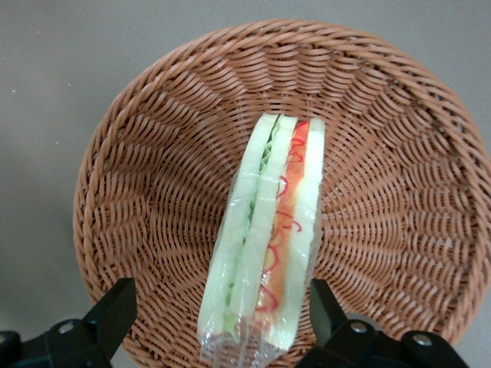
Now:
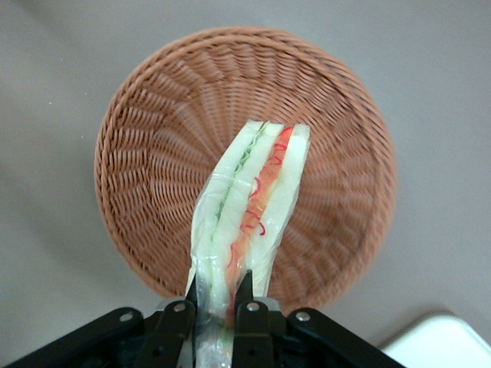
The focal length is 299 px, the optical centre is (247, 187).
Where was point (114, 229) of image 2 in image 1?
[96, 283]
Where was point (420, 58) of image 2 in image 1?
out of view
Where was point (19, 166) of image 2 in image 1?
out of view
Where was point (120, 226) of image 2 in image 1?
[104, 278]
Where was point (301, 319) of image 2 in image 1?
on the gripper
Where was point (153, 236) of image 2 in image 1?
[147, 289]
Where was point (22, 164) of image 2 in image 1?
out of view
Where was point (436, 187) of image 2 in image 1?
out of view
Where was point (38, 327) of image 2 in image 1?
out of view
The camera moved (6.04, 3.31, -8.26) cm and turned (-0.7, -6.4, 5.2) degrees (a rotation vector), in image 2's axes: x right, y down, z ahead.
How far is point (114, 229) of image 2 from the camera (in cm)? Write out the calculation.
Match in image 1: (96, 283)
Lens distortion: small
Without the rotation = (96, 283) rotated by (0.7, 6.4, -5.2) degrees = (145, 286)
Disparity in y = 286 - 229 = 57 px
Pixels from centre = 286 - 187 = 99 px
Depth = (focal length * move down - pixels from centre * move ahead) / disparity = (299 * 3.31 - 99 * (-8.26)) / 57 = (989.69 - (-817.74)) / 57 = 1807.43 / 57 = 31.7 cm
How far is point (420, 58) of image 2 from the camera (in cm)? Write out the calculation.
Match in image 1: out of view, so can't triangulate
Depth ~ 28.9 cm
